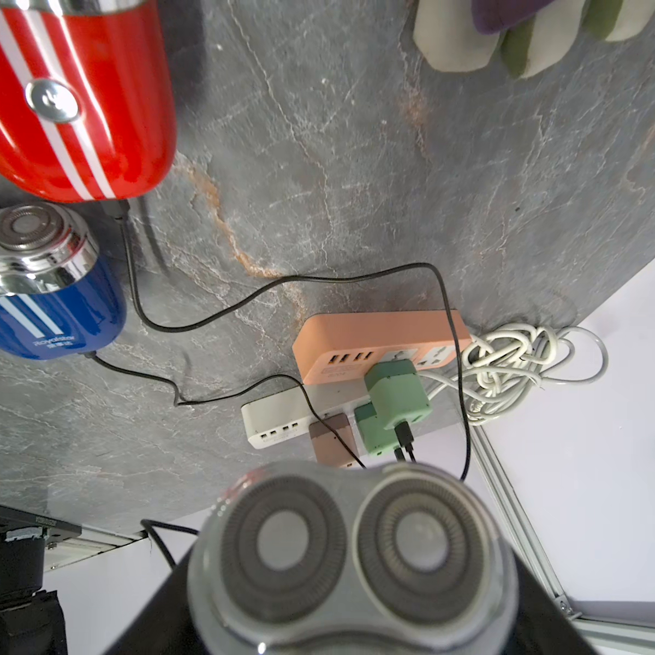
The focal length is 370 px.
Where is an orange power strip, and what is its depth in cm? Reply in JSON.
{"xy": [341, 342], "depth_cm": 27.2}
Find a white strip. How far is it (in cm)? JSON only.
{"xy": [29, 301], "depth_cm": 13.9}
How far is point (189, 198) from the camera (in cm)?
16.5
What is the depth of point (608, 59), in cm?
18.0
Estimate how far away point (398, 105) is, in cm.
16.2
